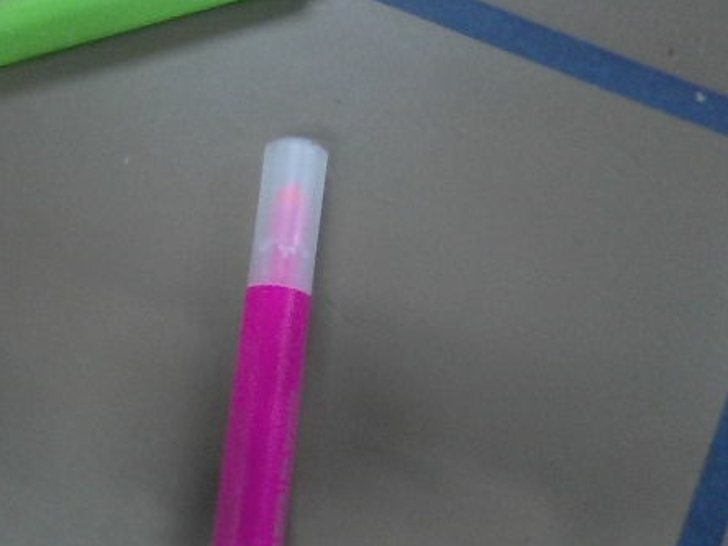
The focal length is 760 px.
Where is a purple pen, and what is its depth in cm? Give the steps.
Position in the image: (271, 351)
Endpoints: (228, 430), (296, 439)
Apparent span = √((296 − 228)² + (439 − 430)²) = 69 px
Actual span ≈ 1.6 cm
Depth = focal length × actual span / apparent span = 760 × 1.6 / 69 = 17.6 cm
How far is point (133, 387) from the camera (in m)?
0.184
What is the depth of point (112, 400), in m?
0.184
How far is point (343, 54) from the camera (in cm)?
19.3
